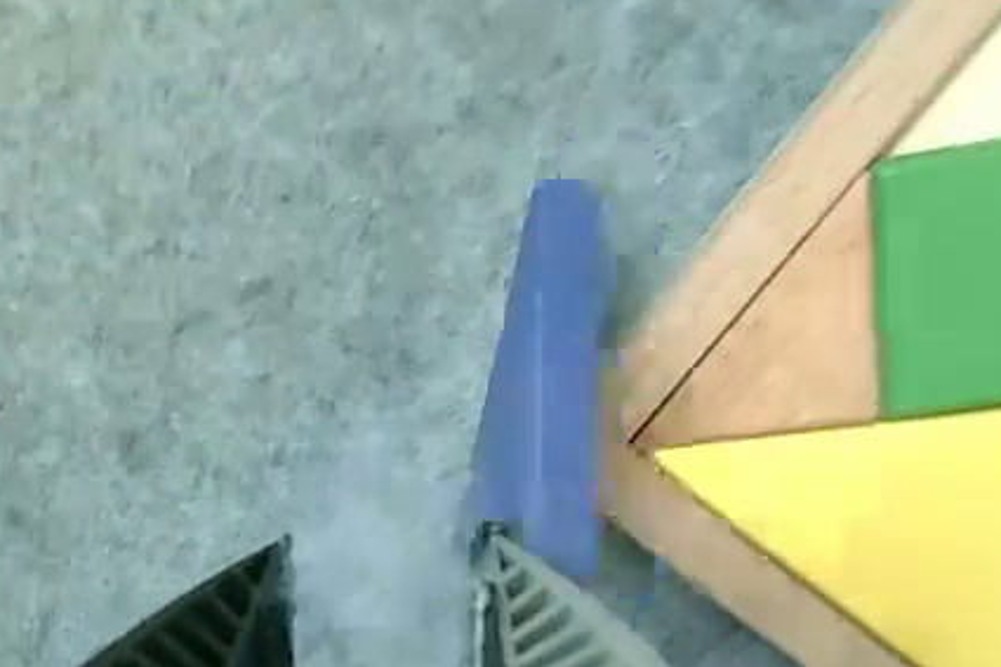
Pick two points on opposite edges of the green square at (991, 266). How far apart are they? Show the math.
Physical size ≈ 3.5 cm
Edge pixels: (988, 143), (996, 405)
Size in pixels = √((996 - 988)² + (405 - 143)²) = 262 px
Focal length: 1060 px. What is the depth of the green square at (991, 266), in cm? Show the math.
Distance = focal length × physical size / size in pixels = 1060 × 3.5 / 262 = 14.2 cm
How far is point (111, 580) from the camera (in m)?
0.192
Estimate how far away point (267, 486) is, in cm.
18.2
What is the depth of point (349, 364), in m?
0.173
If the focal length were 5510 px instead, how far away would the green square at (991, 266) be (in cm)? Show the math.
Distance = focal length × physical size / size in pixels = 5510 × 3.5 / 262 = 73.6 cm
